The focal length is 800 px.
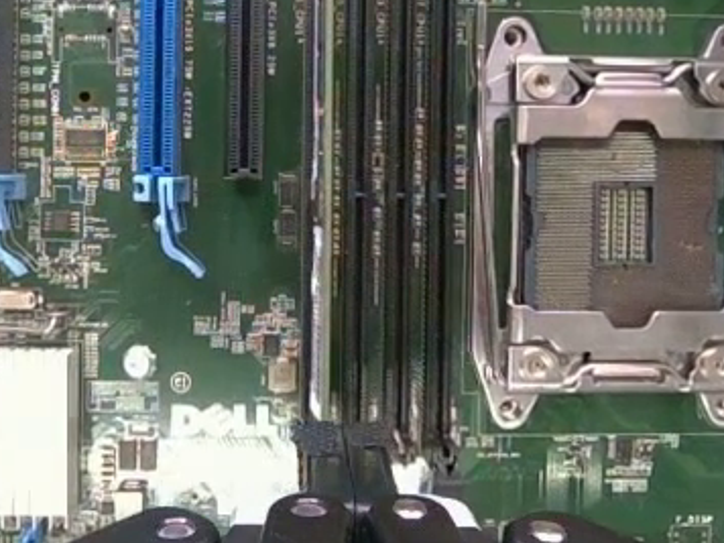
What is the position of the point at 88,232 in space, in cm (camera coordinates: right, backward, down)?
(-6.8, -19.5, -1.0)

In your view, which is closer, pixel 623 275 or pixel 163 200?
pixel 163 200

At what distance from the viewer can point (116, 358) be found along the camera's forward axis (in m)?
0.20

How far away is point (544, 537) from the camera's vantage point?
101mm

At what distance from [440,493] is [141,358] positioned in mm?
83

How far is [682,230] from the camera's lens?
208 mm

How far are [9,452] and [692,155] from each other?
0.18 metres

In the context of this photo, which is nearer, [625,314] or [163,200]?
[163,200]

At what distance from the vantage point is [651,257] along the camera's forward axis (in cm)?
20.8

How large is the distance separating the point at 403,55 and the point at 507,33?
0.03 metres

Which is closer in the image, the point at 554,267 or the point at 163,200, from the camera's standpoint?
the point at 163,200

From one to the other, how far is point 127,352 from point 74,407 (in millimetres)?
18

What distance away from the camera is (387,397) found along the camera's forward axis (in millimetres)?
205

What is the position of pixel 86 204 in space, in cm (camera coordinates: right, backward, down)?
(-6.9, -19.5, -1.7)

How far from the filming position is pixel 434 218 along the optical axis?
7.92 inches

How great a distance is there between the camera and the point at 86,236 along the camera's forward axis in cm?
19.5

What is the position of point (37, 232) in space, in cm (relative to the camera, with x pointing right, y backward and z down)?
(-8.1, -19.4, -1.0)

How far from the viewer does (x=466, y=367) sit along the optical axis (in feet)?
0.68

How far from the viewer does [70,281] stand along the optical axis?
0.20 meters

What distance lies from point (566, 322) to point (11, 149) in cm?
14.4

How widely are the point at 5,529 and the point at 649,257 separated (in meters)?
0.18
